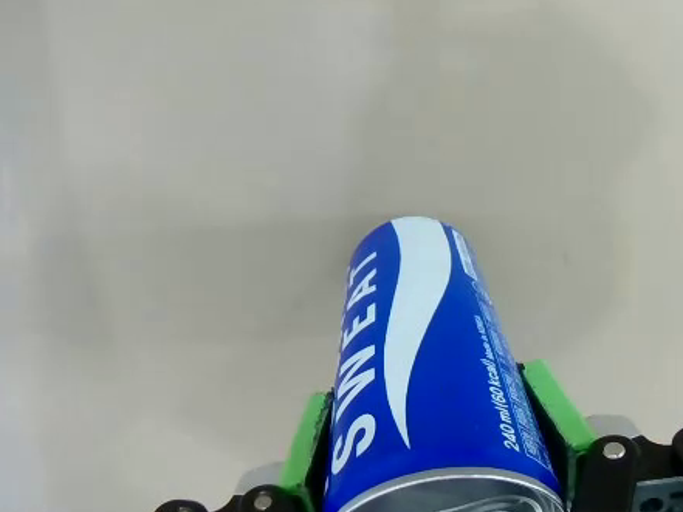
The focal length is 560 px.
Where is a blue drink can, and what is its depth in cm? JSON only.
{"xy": [443, 484], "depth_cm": 9.7}
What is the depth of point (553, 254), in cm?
22.3
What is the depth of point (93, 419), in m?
0.252
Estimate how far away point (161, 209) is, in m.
0.212
